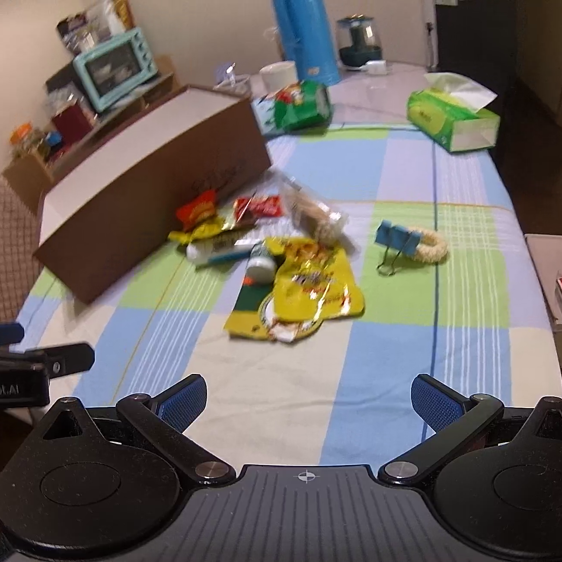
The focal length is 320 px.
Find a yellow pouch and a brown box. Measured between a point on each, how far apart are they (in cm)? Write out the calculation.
Yellow pouch: at (315, 285), depth ≈ 30.1 cm
Brown box: at (108, 213), depth ≈ 32.8 cm
Gap across the image ≈ 26.3 cm
Depth gap = 32.8 − 30.1 = 2.7 cm
Total distance = √(gap across the image² + depth gap²) = √(26.3² + 2.7²) = 26.4 cm
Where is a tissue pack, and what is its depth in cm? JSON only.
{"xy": [457, 127], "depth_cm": 37.6}
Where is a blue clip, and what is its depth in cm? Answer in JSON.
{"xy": [397, 237], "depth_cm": 29.0}
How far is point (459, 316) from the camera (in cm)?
26.9
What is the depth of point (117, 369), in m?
0.304
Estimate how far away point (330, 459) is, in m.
0.222
